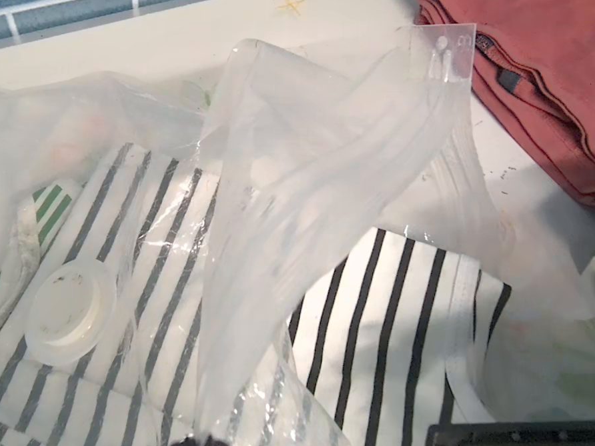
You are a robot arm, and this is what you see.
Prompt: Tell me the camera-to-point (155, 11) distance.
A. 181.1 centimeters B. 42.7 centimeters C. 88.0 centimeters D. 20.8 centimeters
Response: B

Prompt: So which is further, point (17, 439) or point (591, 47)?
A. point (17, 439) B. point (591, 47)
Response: B

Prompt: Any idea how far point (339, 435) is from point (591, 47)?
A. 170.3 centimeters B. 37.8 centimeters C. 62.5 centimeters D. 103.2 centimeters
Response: B

